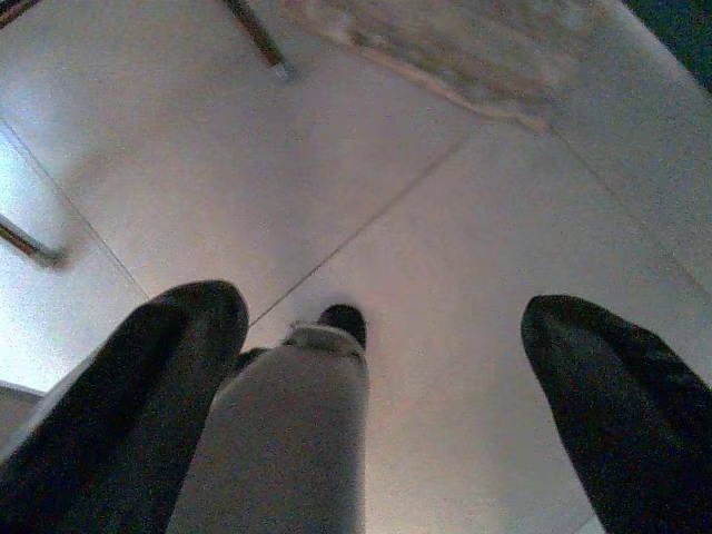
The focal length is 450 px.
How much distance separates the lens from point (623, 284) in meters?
0.617

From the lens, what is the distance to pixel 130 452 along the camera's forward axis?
60 millimetres

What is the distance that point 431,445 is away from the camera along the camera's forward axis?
0.606 metres

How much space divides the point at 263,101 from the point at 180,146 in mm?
129

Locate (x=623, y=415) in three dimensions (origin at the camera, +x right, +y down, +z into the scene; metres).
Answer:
(0.041, 0.023, 0.068)

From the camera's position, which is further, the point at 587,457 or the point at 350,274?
the point at 350,274

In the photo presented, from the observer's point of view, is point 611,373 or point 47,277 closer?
point 611,373

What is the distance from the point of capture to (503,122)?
625mm

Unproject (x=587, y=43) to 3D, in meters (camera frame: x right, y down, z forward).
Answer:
(0.324, -0.305, 0.629)

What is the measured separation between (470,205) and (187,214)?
1.274 ft

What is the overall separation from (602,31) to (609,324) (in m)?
0.709

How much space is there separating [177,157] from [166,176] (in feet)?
0.099

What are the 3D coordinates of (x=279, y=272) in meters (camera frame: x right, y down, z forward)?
(-0.105, 0.014, 0.617)

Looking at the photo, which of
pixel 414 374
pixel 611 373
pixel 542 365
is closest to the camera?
pixel 611 373

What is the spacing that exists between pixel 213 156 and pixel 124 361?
0.600m

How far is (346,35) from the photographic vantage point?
2.060 ft

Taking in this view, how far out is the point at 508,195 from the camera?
621 millimetres

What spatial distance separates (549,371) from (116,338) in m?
0.079

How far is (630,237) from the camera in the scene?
24.36 inches

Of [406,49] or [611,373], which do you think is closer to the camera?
[611,373]

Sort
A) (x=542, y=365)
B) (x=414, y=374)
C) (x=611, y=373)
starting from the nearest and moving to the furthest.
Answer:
(x=611, y=373)
(x=542, y=365)
(x=414, y=374)

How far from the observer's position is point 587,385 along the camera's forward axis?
0.251ft

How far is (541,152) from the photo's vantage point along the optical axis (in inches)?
24.55
